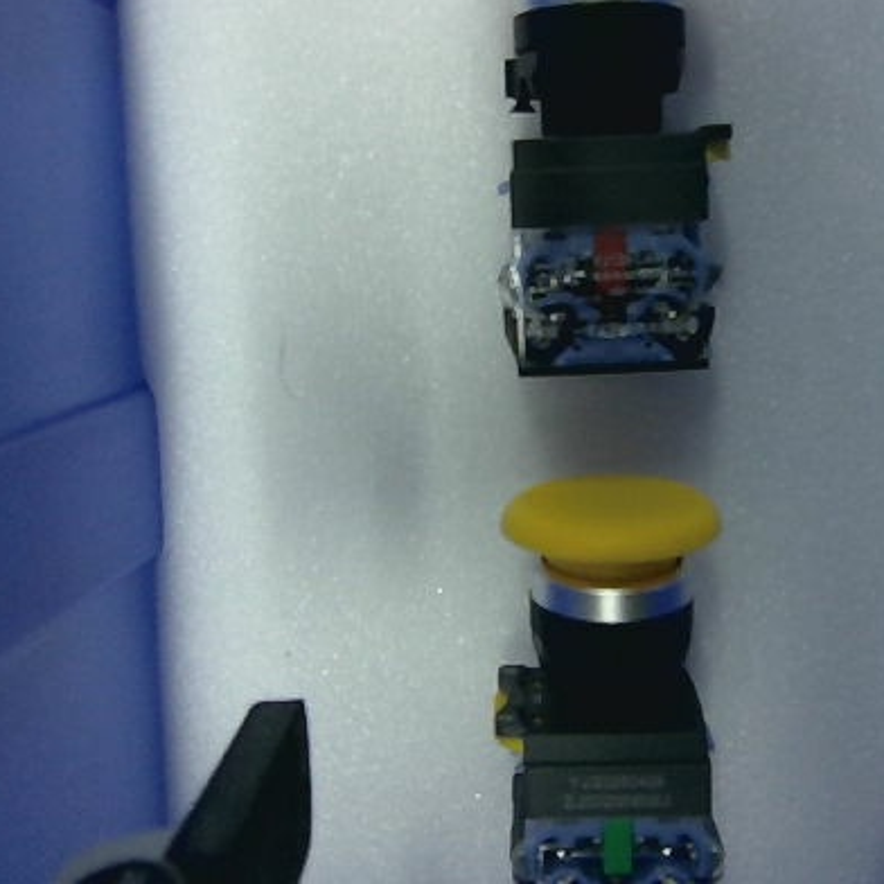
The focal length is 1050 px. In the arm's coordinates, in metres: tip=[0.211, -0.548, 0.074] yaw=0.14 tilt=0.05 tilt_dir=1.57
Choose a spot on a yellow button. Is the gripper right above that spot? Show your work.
Yellow button: pixel (607, 517)
Going straight down, the gripper lands at: (627, 668)
Gap right in the picture ~ -0.002 m
Gap up in the picture ~ 0.027 m
Picture right, in the arm's axes = (cos(yaw), sin(yaw)) = (cos(0.14), sin(0.14)) = (0.990, 0.140)
Picture up, in the arm's axes = (-sin(yaw), cos(yaw)) = (-0.140, 0.990)
Move = gap right * picture right + gap up * picture up = -0.002 * (0.990, 0.140) + 0.027 * (-0.140, 0.990) = (-0.006, 0.026) m
Goal = tip + move = (0.211, -0.548) + (-0.006, 0.026) = (0.205, -0.522) m
Length of the move = sqrt((-0.006)**2 + 0.026**2) = 0.027 m
Lined up (within 0.02 m)? 0.027 >= 0.02, so no
